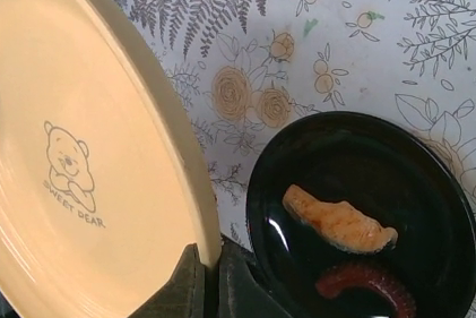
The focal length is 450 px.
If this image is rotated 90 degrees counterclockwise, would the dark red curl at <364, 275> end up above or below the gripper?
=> above
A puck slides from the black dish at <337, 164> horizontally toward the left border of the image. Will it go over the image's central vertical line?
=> yes
